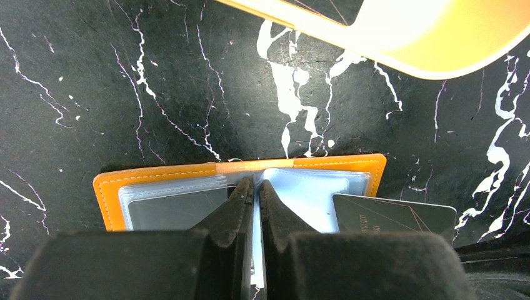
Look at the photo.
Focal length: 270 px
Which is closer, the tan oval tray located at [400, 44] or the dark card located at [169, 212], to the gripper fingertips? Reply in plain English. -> The dark card is nearer.
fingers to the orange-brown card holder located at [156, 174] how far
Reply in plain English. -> About 5 cm straight-line.
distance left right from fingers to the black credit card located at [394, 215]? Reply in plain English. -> Roughly 7 cm to the right for the black credit card located at [394, 215].
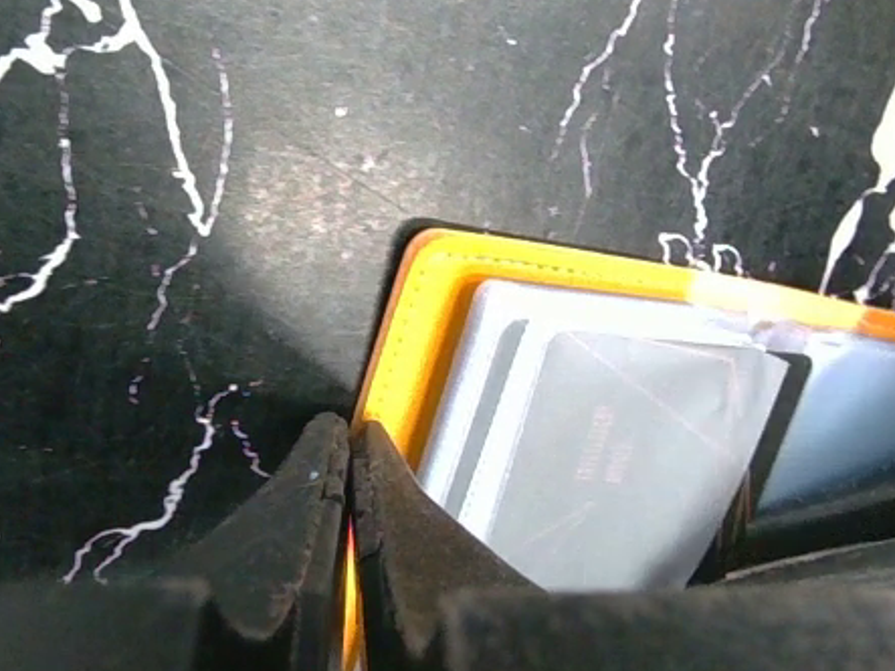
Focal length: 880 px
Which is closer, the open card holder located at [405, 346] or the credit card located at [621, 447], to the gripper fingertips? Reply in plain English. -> The open card holder is nearer.
